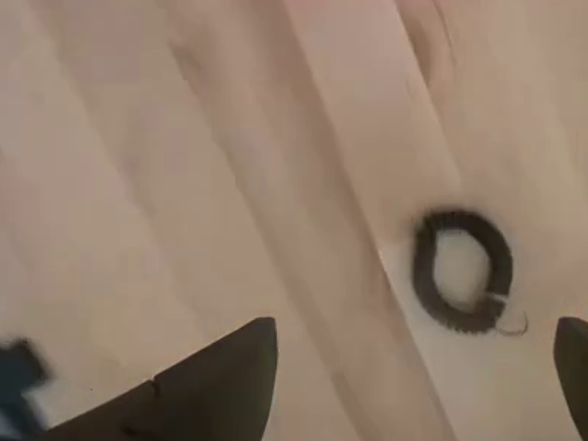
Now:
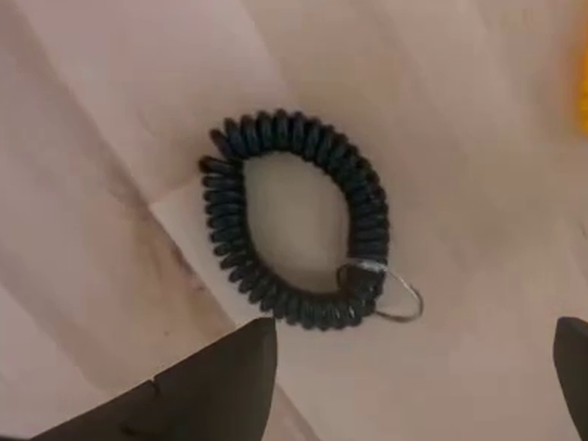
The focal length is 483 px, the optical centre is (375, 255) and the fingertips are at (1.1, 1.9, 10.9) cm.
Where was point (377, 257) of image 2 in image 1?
[503, 294]
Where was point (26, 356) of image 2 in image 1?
[283, 331]
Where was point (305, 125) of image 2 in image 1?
[475, 218]
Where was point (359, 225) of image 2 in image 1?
[495, 274]
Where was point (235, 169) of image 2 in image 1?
[432, 235]
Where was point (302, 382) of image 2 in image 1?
[441, 367]
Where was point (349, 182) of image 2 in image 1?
[493, 250]
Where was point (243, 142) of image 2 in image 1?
[438, 222]
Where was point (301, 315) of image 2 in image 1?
[452, 321]
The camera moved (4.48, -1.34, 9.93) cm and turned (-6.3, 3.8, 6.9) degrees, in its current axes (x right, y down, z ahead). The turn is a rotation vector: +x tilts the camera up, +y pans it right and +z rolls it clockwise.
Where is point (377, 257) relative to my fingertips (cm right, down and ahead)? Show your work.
In image 1: (503, 294)
Lens distortion: small
Without the rotation = (503, 294) rotated by (6.3, -3.8, -6.9) degrees = (470, 227)
Disparity in x = 470 - 377 = 93 px
Pixels from centre = 470 - 375 = 95 px
Depth = (focal length * move right - pixels from centre * move ahead) / disparity = (483 * 4.48 - 95 * 9.93) / 93 = (2163.84 - 943.35) / 93 = 1220.49 / 93 = 13.1 cm
Right of the camera = (x - centre x) * depth / focal length = (377 - 375) * 13.1 / 483 = 0.1 cm
Down from the camera = (y - centre y) * depth / focal length = (257 - 255) * 13.1 / 483 = 0.1 cm
Offset = (right, down, depth) - fingertips = (0.1, 0.1, 13.1) - (1.1, 1.9, 10.9) = (-1.0, -1.8, 2.2) cm
Would the fingertips close on that exact spot? no
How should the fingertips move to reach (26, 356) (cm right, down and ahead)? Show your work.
In image 1: (283, 331)
Lens distortion: small
Without the rotation = (283, 331) rotated by (6.3, -3.8, -6.9) degrees = (257, 290)
Disparity in x = 257 - 26 = 231 px
Pixels from centre = 257 - 375 = -118 px
Depth = (focal length * move right - pixels from centre * move ahead) / disparity = (483 * 4.48 - (-118) * 9.93) / 231 = (2163.84 - (-1171.74)) / 231 = 3335.58 / 231 = 14.4 cm
Right of the camera: about -10.6 cm
Down from the camera: about 3.1 cm
Offset = (right, down, depth) - fingertips = (-10.6, 3.1, 14.4) - (1.1, 1.9, 10.9) = (-11.7, 1.2, 3.5) cm
Would the fingertips close on that exact spot? no
